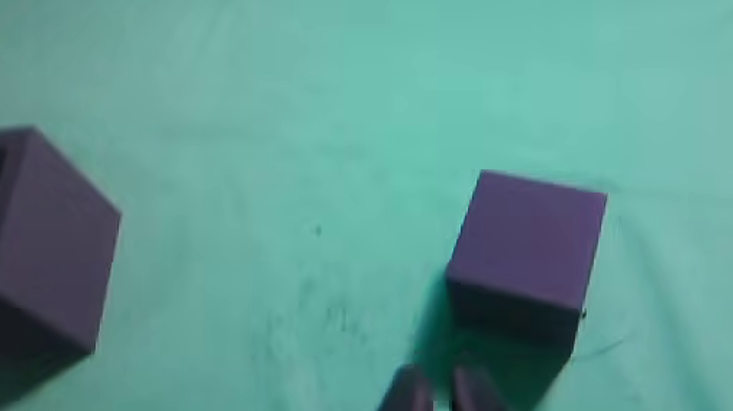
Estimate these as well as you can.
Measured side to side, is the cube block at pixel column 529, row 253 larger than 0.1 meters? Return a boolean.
false
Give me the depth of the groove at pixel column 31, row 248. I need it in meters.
I'd say 0.288 meters.
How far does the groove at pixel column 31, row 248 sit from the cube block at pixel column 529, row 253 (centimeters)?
Approximately 20.0 centimeters.
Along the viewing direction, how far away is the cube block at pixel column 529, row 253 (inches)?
Approximately 11.1 inches.
